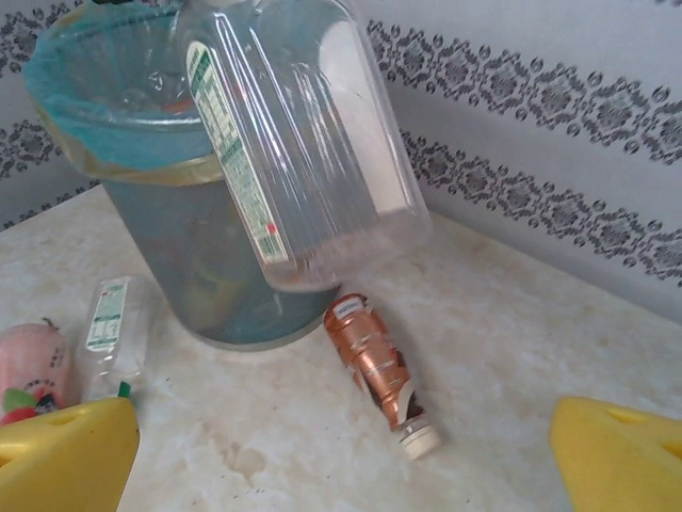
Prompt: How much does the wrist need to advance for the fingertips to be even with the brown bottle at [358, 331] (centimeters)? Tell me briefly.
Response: 27.2 cm or so.

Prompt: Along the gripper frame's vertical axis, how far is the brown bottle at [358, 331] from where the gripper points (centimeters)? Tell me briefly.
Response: Move the gripper 16.9 cm down.

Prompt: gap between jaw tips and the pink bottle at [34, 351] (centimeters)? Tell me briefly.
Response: It's 41.5 cm.

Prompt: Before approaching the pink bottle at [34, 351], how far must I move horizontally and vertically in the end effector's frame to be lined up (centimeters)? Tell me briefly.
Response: Move 28.7 cm to the left and 17.3 cm down.

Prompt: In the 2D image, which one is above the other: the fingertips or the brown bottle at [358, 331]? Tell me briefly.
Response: In the 2D image, the brown bottle at [358, 331] is above the fingertips.

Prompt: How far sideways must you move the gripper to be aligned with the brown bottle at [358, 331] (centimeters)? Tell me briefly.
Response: Looks like 1.8 cm to the right.

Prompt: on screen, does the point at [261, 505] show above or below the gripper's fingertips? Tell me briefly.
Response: The point at [261, 505] appears below the gripper's fingertips in the 2D image.

